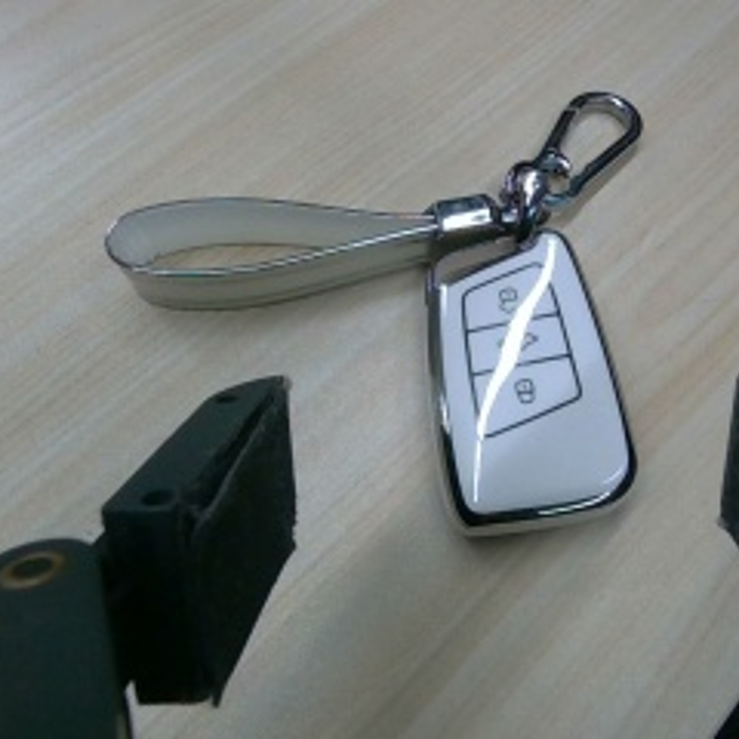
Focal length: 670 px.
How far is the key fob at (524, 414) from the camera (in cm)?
14.6
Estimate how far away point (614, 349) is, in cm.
15.9
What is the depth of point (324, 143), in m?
0.180
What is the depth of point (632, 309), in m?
0.164
